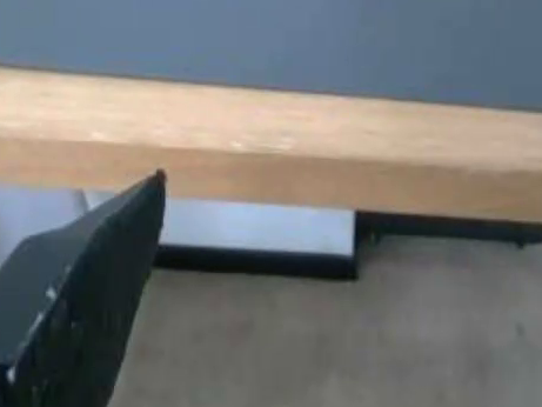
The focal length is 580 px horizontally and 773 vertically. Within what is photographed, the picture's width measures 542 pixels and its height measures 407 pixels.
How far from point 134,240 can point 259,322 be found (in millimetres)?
1106

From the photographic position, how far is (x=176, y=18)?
0.303m

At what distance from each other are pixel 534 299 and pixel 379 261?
34.5 centimetres

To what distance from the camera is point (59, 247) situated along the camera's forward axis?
10.2 centimetres

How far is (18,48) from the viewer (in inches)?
11.35

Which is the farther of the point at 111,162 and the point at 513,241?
the point at 513,241

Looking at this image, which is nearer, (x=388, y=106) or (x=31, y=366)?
(x=31, y=366)

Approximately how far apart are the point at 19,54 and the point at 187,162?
0.330 ft

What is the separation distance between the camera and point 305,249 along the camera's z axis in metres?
1.257

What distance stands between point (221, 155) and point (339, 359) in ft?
3.119

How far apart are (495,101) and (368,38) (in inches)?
2.71

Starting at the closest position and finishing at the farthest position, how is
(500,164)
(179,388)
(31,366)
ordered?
1. (31,366)
2. (500,164)
3. (179,388)

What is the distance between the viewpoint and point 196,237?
1.286 m

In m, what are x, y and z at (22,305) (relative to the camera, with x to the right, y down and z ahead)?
(-0.037, 0.012, 0.091)

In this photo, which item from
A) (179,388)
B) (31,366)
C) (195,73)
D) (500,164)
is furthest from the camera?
(179,388)

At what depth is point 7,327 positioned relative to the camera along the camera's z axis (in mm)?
87

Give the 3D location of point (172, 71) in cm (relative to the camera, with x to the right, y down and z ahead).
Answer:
(-4.5, -4.6, 27.3)

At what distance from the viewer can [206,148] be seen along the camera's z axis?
24.2cm

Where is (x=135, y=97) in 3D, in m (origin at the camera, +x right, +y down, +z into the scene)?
(-0.059, -0.036, 0.264)

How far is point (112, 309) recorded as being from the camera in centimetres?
11.0

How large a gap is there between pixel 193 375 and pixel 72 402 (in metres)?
1.079

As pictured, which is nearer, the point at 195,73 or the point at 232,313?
the point at 195,73

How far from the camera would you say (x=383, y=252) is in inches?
51.12
